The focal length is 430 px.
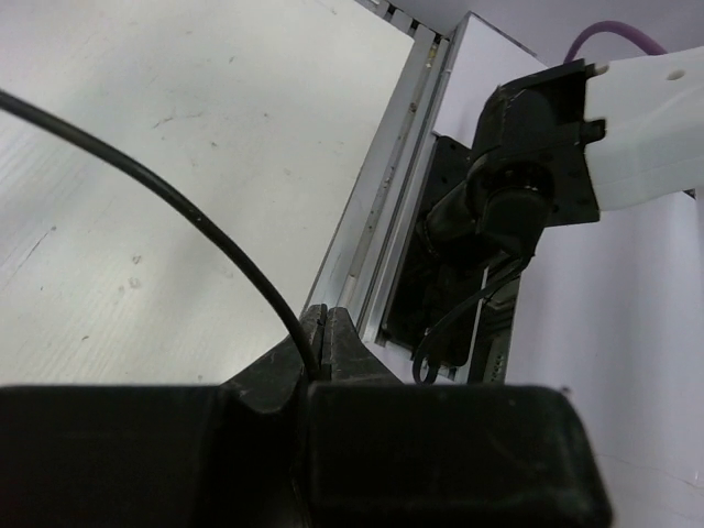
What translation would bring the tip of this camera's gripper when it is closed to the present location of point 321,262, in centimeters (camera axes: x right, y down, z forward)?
(-1.0, -2.1, 16.2)

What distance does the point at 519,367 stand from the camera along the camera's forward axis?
351mm

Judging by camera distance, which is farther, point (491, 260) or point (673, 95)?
point (491, 260)

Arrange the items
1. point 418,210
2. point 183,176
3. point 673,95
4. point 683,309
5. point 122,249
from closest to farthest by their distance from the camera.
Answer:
point 673,95 → point 122,249 → point 183,176 → point 418,210 → point 683,309

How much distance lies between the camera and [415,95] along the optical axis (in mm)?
433

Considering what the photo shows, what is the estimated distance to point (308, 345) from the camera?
103mm

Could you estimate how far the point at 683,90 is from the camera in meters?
0.19

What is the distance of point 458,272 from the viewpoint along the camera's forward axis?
0.34 meters

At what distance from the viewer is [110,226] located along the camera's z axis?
0.26m

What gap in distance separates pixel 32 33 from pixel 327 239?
242 millimetres

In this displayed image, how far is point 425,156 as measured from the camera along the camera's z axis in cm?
38.7

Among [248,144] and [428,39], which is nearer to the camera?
[248,144]

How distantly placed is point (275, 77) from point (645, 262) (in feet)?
1.39

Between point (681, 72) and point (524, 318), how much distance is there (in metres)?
0.22

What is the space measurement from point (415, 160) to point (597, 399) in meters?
0.26

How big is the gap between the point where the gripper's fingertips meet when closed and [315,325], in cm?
2.7

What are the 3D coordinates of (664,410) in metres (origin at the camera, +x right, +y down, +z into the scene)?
(0.297, 0.132, 0.395)

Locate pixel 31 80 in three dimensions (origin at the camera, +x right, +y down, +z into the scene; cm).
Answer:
(-20.2, -12.1, 27.6)

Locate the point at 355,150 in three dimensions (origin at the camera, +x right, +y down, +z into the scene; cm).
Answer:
(1.0, -9.8, 35.8)

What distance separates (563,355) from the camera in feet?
1.22

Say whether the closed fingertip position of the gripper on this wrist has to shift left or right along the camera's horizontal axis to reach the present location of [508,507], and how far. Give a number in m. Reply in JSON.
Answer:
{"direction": "right", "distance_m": 0.016}

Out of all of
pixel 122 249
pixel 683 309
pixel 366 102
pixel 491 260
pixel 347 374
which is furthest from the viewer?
pixel 683 309

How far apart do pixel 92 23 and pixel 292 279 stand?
0.767 feet

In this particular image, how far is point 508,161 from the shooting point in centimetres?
22.5

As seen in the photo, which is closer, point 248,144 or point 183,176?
point 183,176

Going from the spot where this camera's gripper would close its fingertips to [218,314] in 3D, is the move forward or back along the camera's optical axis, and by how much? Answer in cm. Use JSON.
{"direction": "forward", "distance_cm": 12.1}

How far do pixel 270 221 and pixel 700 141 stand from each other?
241 millimetres
